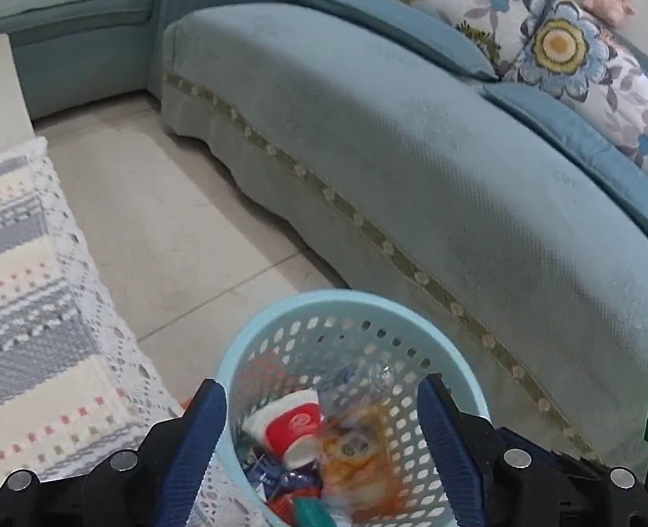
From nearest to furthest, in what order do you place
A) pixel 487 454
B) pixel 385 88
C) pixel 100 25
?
pixel 487 454
pixel 385 88
pixel 100 25

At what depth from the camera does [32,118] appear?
86.6 cm

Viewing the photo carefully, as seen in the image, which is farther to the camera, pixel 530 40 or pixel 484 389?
pixel 530 40

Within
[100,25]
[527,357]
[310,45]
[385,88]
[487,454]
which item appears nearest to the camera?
[487,454]

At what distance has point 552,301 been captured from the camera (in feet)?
1.68

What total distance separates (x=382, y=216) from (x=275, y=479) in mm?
464

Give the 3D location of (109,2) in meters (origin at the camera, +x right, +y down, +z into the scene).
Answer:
(-0.612, -0.765, 0.781)

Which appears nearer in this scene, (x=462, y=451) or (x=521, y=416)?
(x=462, y=451)

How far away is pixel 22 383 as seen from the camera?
16.9 cm

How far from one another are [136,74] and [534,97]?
1175 mm

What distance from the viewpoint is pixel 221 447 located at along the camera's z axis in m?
0.25

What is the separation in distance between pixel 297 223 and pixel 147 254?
1.097ft

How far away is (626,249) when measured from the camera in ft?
1.76

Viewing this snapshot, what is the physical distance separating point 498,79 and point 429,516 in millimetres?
1077

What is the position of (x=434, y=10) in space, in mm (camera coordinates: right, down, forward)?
(319, -750, 915)

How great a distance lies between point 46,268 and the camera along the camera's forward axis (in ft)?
0.74

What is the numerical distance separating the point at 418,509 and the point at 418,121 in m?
0.56

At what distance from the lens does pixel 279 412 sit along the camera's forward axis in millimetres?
400

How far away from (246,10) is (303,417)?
929mm

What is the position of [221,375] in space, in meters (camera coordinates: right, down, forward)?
(-0.083, 0.090, 0.293)

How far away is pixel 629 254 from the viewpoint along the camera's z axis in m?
0.53

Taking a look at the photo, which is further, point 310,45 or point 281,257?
point 281,257

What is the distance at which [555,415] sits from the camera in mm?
568
